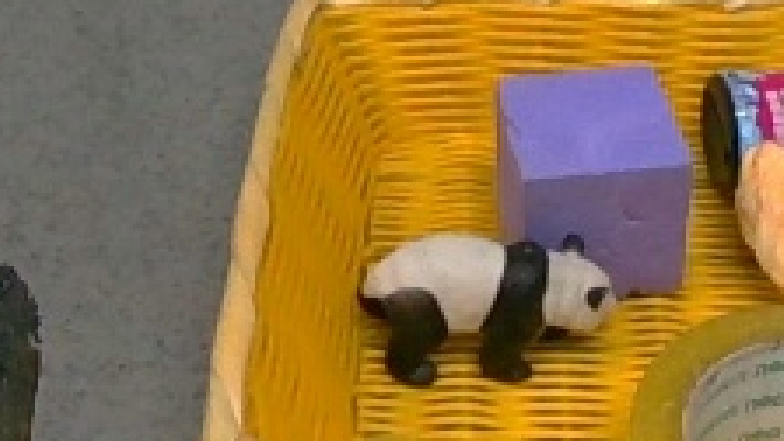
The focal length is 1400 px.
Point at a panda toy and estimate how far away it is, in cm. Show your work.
Position in the image: (446, 285)
Edge pixels: (377, 314), (615, 298)
Apparent size = √((615 − 377)² + (314 − 298)²) = 239 px
Real size ≈ 7.6 cm
Distance = focal length × real size ÷ apparent size = 1400 × 7.6 ÷ 239 = 44.5 cm
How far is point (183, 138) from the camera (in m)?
0.567
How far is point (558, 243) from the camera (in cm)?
47.0
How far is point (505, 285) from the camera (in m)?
0.441
